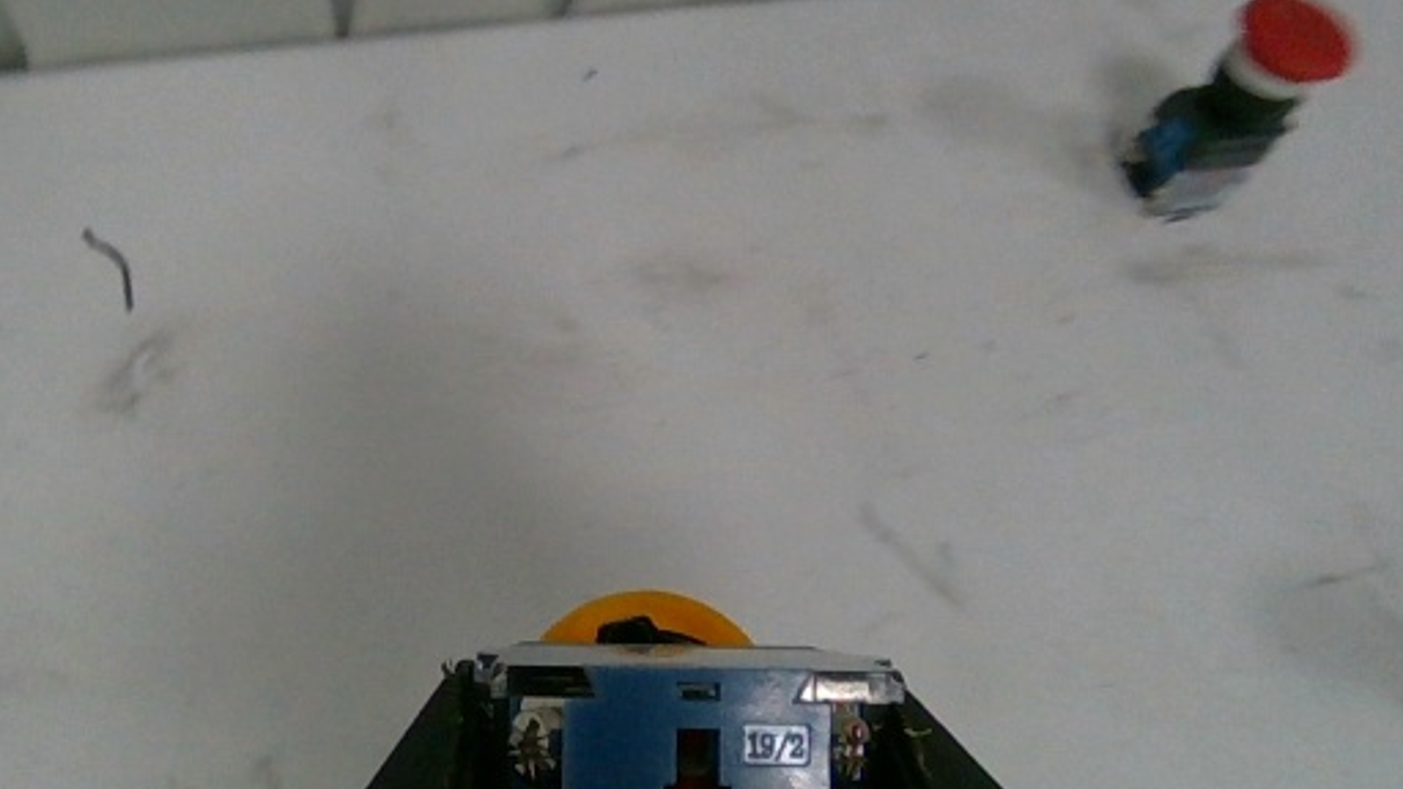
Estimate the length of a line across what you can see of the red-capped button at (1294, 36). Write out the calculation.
True span ≈ 3.6 cm
Endpoints: (1242, 36), (1352, 36)
Span in the image = 1352 - 1242 = 110 px
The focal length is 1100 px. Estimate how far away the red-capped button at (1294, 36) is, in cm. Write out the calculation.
Distance from the camera = focal length · true span / span in the image = 1100 · 3.6 / 110 = 36.0 cm
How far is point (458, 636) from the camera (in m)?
0.30
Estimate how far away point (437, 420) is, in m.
0.33
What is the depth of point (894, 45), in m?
0.43
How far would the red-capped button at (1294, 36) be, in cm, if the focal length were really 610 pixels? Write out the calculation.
Distance from the camera = focal length · true span / span in the image = 610 · 3.6 / 110 = 20.0 cm
